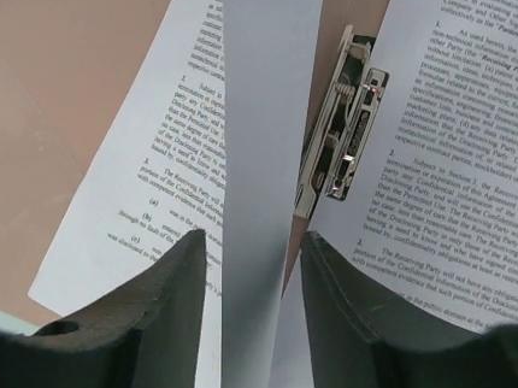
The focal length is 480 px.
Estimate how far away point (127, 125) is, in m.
0.25
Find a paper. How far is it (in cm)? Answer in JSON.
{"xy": [489, 205], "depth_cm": 23.3}
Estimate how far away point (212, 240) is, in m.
0.24
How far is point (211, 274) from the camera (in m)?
0.24
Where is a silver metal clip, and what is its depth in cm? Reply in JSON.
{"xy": [355, 88], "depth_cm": 24.0}
